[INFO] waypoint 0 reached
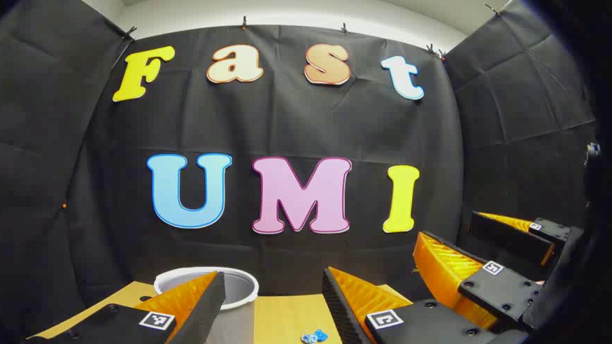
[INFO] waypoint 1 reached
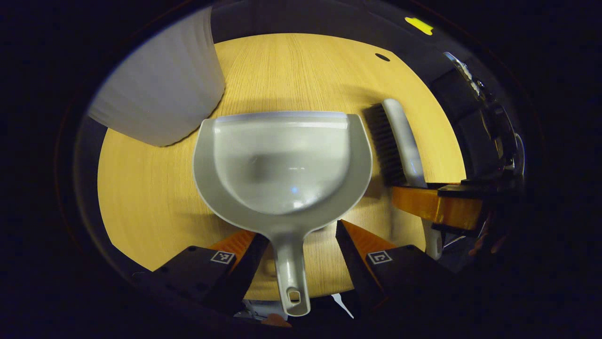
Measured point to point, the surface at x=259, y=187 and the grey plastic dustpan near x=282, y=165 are 33 mm apart.
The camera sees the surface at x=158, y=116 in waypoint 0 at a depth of 551 mm.
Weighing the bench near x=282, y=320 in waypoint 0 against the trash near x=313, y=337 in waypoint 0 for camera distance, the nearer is the trash.
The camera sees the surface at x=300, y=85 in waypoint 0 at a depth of 623 mm.
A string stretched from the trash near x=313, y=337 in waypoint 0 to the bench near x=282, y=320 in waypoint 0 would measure 116 mm.
